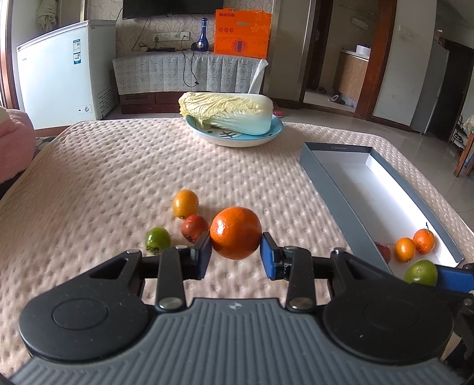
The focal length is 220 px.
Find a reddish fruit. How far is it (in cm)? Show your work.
Location: (194, 227)
Endpoints: (182, 234), (206, 221)
Size in pixels = sqrt((206 - 182)**2 + (234 - 221)**2) = 27 px
Physical size ~ 3.0 cm
Distance from the camera = focal length * physical size / size in pixels = 220 * 3.0 / 27 = 24.4 cm
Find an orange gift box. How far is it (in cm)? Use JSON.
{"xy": [241, 33], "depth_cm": 133.7}
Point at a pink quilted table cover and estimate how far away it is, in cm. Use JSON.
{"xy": [104, 184], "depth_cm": 29.9}
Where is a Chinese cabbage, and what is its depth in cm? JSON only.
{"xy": [228, 111], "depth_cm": 40.9}
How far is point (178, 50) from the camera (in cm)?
165.8
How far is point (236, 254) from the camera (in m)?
0.136
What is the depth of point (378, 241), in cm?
25.2
